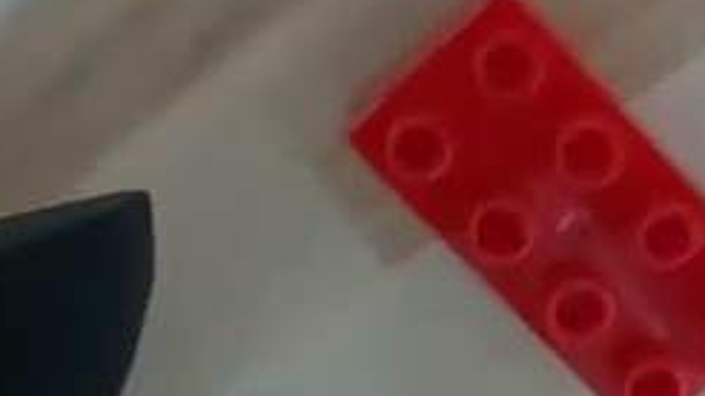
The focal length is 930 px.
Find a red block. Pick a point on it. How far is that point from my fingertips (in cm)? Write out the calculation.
Where the fingertips would meet: at (445, 234), depth ≈ 11.0 cm
Red block: at (500, 136), depth ≈ 13.0 cm
Forward = object depth - fingertip depth = 13.0 - 11.0 = 2.0 cm
Right of the fingertips ≈ 1.0 cm
Down from the fingertips ≈ -1.0 cm
Total distance = √(forward² + right² + down²) = √(2.0² + 1.0² + (-1.0)²) = 2.4 cm
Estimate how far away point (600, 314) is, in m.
0.135
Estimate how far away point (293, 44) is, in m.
0.148
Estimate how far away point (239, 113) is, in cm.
15.0
